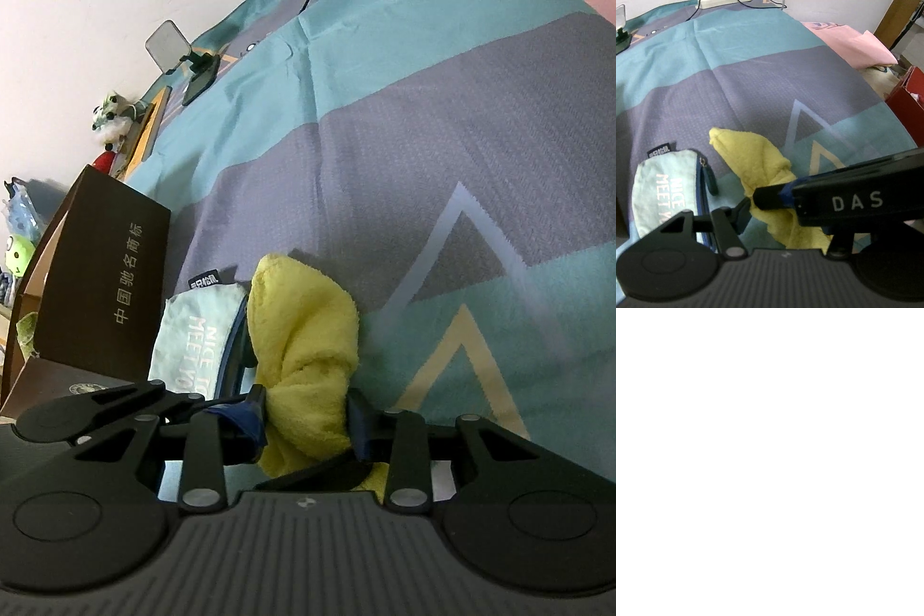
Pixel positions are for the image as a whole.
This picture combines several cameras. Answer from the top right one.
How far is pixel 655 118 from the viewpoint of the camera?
0.611ft

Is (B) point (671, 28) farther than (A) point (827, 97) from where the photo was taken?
Yes

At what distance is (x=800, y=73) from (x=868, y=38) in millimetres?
509

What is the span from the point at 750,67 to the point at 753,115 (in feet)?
0.30

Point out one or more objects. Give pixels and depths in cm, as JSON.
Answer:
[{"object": "pouch", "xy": [663, 190], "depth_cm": 14.4}, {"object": "sheet", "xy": [758, 83], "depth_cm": 22.8}]

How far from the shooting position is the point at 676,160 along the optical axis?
158 mm

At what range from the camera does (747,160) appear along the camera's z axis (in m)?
0.15

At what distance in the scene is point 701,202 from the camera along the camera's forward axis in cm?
14.7

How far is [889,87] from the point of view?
46.8 cm

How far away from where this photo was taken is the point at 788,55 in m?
0.27

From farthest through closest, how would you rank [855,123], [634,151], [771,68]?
[771,68] > [855,123] > [634,151]

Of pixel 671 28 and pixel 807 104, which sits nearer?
pixel 807 104

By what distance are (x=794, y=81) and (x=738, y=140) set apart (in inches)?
5.36

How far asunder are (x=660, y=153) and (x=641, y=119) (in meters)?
0.07

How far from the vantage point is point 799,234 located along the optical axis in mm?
133

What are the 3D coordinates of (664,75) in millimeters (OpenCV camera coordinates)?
(-167, -120, 219)

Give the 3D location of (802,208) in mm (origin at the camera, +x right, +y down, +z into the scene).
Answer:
(14, 24, 75)

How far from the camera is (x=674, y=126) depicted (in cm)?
18.6
